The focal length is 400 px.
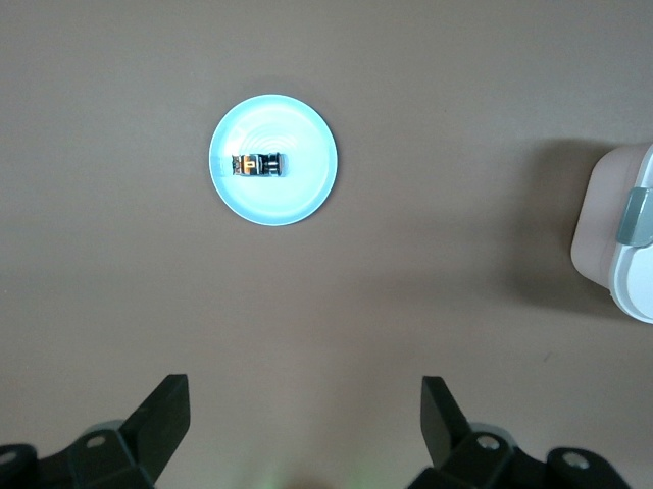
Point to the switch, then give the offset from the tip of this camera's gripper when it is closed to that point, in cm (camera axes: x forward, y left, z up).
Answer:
(258, 165), offset (40.0, 9.1, 18.1)

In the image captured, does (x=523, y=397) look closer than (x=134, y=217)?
No

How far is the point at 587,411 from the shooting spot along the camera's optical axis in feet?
2.14

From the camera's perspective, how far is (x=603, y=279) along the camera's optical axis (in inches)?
19.78

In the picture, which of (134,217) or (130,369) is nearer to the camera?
(134,217)

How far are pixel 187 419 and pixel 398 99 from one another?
1.714ft

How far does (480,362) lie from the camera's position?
63.9 centimetres

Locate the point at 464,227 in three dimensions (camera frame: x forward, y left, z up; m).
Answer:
(0.598, -0.204, 0.032)

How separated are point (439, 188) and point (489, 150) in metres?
0.09

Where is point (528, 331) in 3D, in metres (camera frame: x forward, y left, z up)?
(0.627, -0.316, -0.132)

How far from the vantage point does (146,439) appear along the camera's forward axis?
117 mm

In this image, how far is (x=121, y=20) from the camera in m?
0.55

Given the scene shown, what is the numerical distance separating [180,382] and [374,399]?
566 millimetres

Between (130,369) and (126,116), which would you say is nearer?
(126,116)

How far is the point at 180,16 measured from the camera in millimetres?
551

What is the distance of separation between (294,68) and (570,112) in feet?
1.32

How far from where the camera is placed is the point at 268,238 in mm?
608

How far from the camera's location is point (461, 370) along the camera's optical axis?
642 millimetres
